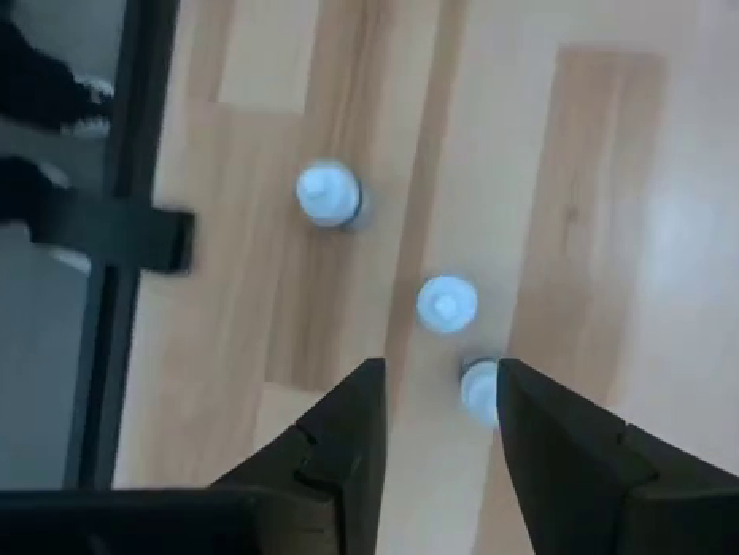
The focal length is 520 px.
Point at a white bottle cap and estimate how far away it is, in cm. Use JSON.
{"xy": [480, 374], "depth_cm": 15.4}
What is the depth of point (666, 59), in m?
0.177
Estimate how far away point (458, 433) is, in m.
0.189
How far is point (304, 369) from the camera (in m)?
0.194
